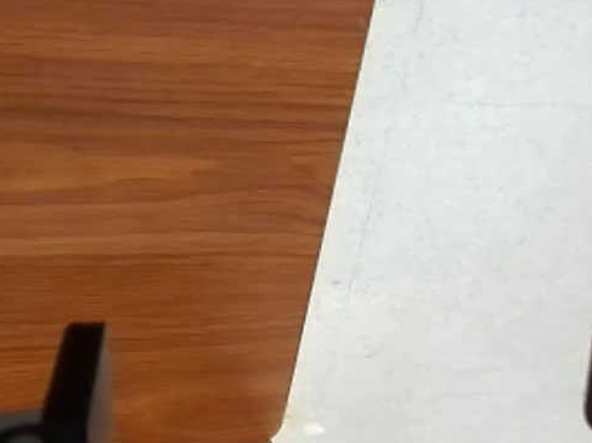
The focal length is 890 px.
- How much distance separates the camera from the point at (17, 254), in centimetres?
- Looks like 47.9 cm.
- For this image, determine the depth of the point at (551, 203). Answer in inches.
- Estimated at 58.7 in.
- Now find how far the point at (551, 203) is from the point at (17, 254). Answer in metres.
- Straight line: 1.159 m.
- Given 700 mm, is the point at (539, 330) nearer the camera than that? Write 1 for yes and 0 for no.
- 0
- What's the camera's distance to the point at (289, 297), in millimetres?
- About 544 mm.
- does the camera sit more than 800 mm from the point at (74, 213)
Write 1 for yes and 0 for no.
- 0
